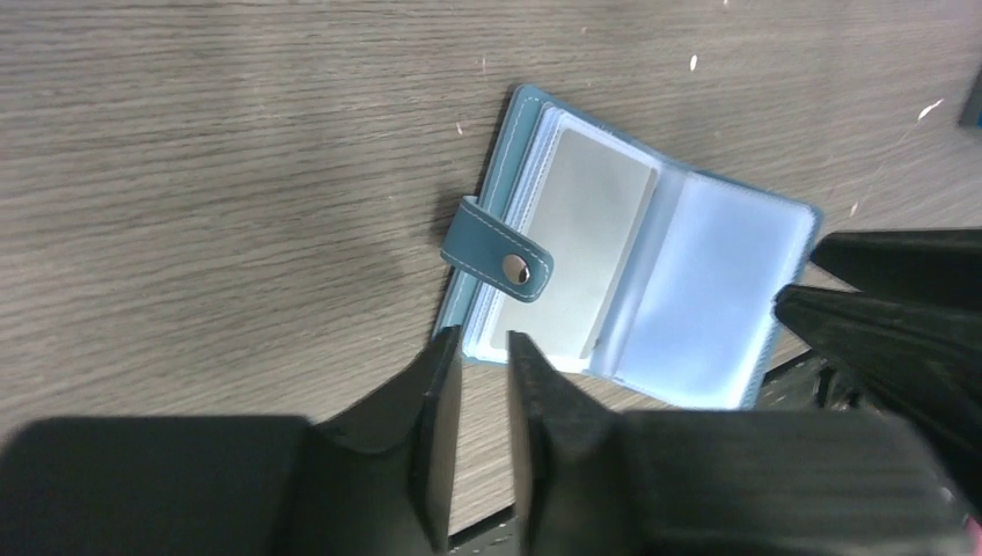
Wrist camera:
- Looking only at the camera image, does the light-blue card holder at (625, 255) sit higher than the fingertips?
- yes
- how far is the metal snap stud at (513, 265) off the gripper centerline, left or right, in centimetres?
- right by 1.0 cm
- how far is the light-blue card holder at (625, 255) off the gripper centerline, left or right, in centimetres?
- right by 6.1 cm
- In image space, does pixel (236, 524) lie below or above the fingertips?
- below
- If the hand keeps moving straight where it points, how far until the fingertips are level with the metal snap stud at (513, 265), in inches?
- 1.0 in
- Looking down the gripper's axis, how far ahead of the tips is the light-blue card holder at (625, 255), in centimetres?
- 6.3 cm
